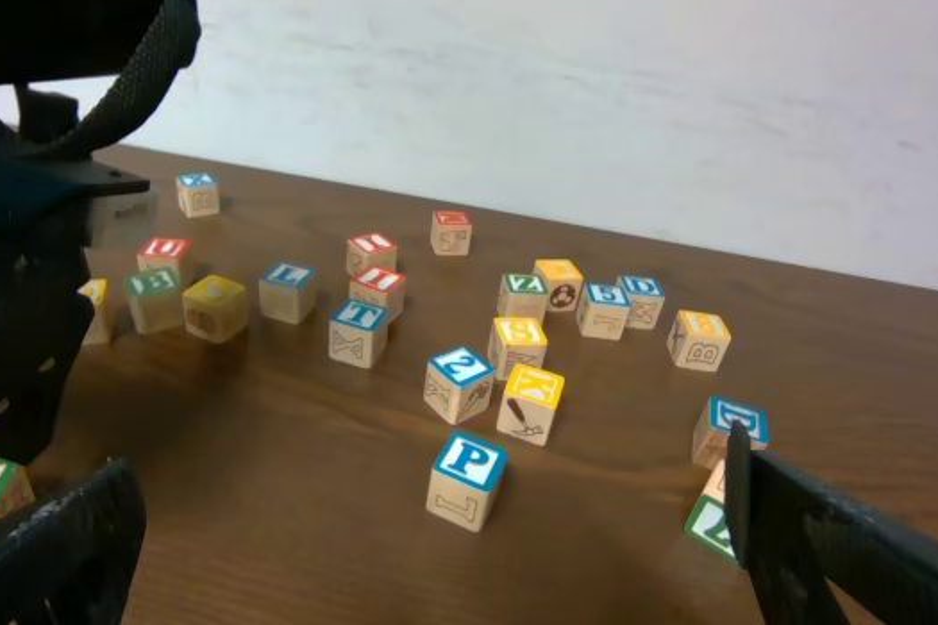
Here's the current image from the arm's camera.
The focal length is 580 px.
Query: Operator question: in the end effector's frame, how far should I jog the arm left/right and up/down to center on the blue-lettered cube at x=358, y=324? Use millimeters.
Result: 47 millimeters to the left / 92 millimeters down
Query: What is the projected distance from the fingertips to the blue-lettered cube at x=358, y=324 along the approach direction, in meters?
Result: approx. 0.252 meters
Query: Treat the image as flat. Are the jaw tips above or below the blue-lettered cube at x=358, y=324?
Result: below
